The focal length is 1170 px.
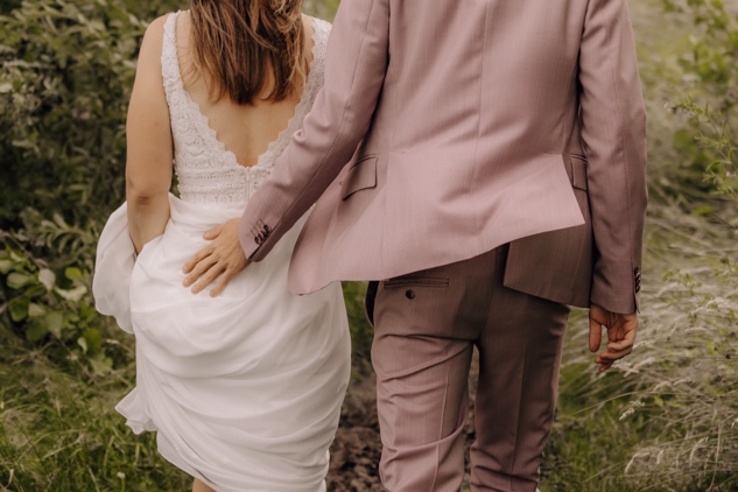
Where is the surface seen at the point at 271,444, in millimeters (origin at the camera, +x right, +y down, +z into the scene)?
(-245, 493, 2926)

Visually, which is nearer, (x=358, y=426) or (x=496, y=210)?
(x=496, y=210)

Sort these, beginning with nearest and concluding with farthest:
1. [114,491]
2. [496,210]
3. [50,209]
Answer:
[496,210] → [114,491] → [50,209]

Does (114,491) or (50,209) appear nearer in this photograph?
(114,491)

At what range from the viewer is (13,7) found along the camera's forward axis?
4.81m

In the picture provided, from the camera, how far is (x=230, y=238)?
2.88m

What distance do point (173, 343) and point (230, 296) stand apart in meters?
0.19

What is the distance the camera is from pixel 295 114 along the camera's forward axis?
3.02m

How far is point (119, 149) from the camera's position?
16.2ft

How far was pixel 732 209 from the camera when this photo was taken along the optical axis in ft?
18.1

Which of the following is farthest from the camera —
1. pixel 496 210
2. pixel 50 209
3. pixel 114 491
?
pixel 50 209

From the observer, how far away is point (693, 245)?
5076 millimetres

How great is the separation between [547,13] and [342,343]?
1.02 meters

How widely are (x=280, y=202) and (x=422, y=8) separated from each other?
0.56 metres

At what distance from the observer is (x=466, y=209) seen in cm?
256

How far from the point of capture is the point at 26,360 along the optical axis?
4.42 m

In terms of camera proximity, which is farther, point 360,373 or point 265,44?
point 360,373

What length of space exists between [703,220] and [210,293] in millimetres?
3012

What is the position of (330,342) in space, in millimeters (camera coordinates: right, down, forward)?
(-101, 247, 3032)

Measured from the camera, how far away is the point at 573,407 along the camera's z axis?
15.8 ft

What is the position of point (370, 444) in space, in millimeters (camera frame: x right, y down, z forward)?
(2, 843, 5011)

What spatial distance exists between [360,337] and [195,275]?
2781 mm

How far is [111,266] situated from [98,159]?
1.81 m
